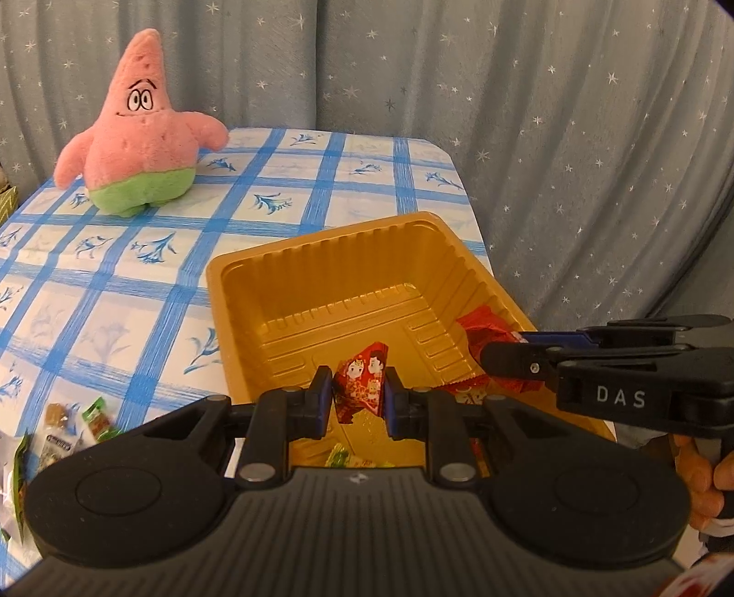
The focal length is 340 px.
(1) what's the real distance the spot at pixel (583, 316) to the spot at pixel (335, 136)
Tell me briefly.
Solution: Roughly 104 centimeters in a straight line.
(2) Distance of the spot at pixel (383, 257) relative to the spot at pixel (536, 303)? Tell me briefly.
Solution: Just about 85 centimeters.
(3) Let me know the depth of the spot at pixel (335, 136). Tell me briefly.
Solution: I'd estimate 60 centimeters.
